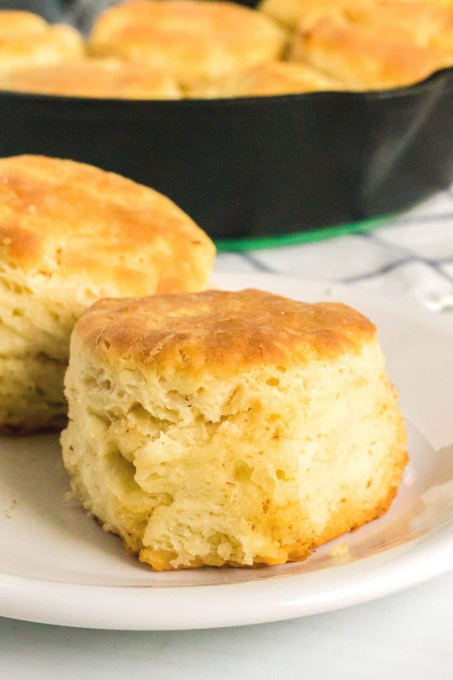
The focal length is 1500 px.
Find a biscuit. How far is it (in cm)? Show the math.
Position in the image: (230, 426)
Opposite edges: (70, 413), (404, 437)
Size in the image = sqrt((404 - 70)^2 + (437 - 413)^2) = 335 px
True size ≈ 6.7 cm
Depth = focal length * true size / size in the image = 1500 * 6.7 / 335 = 30.0 cm
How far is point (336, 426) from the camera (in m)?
0.31
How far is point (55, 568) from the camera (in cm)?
29.7
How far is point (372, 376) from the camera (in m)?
0.32
